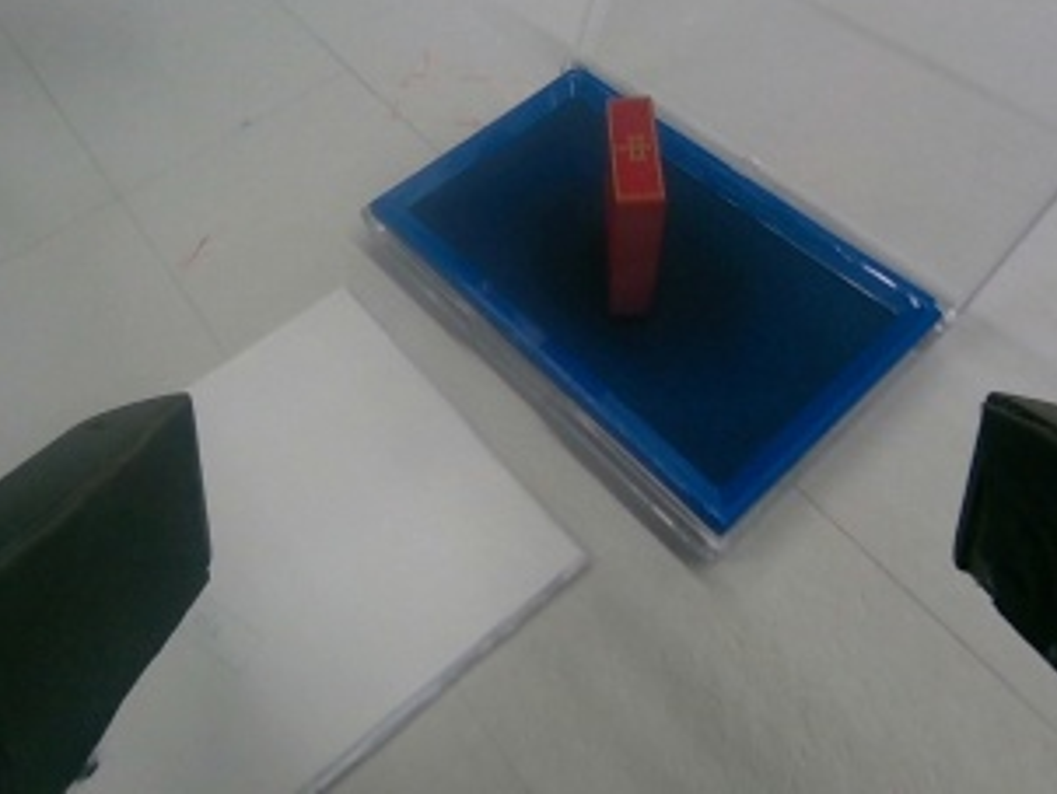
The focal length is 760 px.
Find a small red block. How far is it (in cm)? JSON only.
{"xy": [638, 180], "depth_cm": 16.2}
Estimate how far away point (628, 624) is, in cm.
17.1
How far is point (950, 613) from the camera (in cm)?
16.7
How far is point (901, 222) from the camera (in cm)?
22.1
